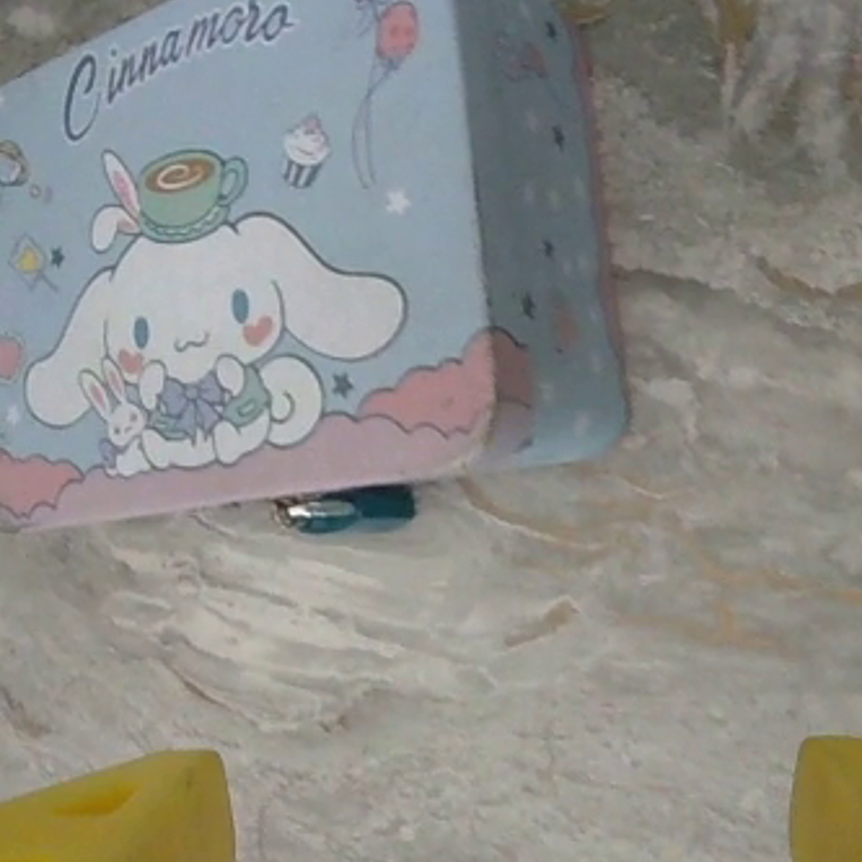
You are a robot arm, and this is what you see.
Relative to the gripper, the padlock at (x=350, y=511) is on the left.
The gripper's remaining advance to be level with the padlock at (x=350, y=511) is 0.170 meters.
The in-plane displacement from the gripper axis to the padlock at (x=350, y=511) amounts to 0.043 meters to the left and 0.075 meters down.
